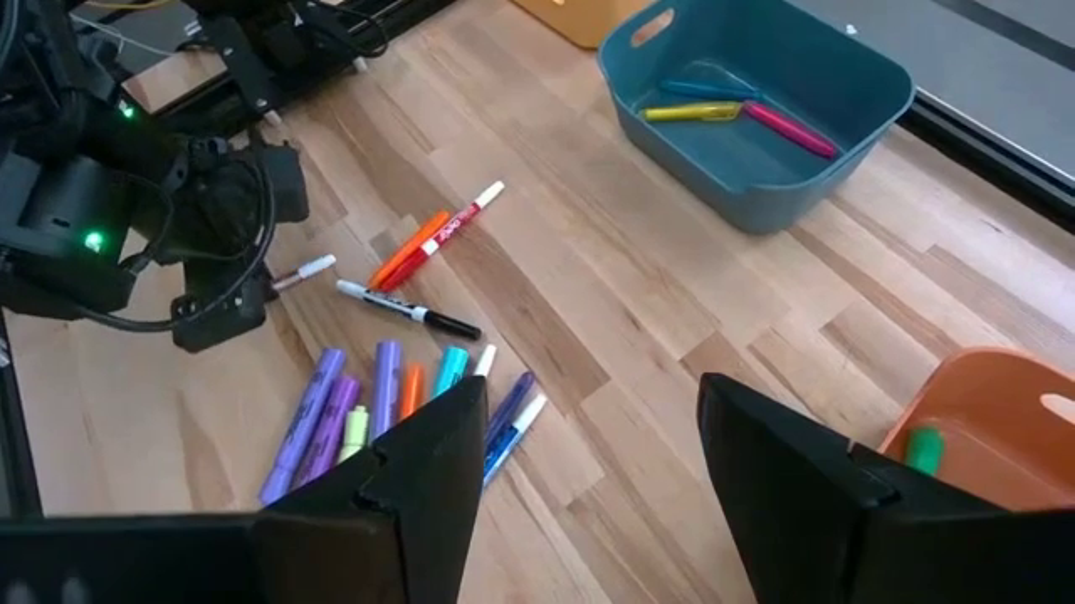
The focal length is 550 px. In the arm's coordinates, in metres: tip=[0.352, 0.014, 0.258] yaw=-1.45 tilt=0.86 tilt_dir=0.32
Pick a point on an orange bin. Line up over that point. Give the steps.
Orange bin: at (995, 400)
Spot straight below the gripper: (660, 523)
Gap right in the image: about 0.198 m
Gap up in the image: about 0.060 m
Image right, in the arm's axes = (cos(yaw), sin(yaw)) = (cos(-1.45), sin(-1.45)) = (0.121, -0.993)
Image up, in the arm's axes = (-sin(yaw), cos(yaw)) = (0.993, 0.121)
Move = gap right * image right + gap up * image up = 0.198 * (0.121, -0.993) + 0.060 * (0.993, 0.121) = (0.084, -0.189) m
Goal = tip + move = (0.352, 0.014) + (0.084, -0.189) = (0.436, -0.175) m
Distance to move = sqrt(0.084^2 + (-0.189)^2) = 0.207 m
Lined up before moving (within 0.02 m)? 0.207 >= 0.02, so no
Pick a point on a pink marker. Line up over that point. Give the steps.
Pink marker: at (797, 133)
Spot straight below the gripper: (660, 523)
Gap right in the image: about 0.138 m
Gap up in the image: about 0.293 m
Image right, in the arm's axes = (cos(yaw), sin(yaw)) = (cos(-1.45), sin(-1.45)) = (0.121, -0.993)
Image up, in the arm's axes = (-sin(yaw), cos(yaw)) = (0.993, 0.121)
Move = gap right * image right + gap up * image up = 0.138 * (0.121, -0.993) + 0.293 * (0.993, 0.121) = (0.308, -0.102) m
Goal = tip + move = (0.352, 0.014) + (0.308, -0.102) = (0.660, -0.088) m
Distance to move = sqrt(0.308^2 + (-0.102)^2) = 0.324 m
Lined up before moving (within 0.02 m)? 0.324 >= 0.02, so no
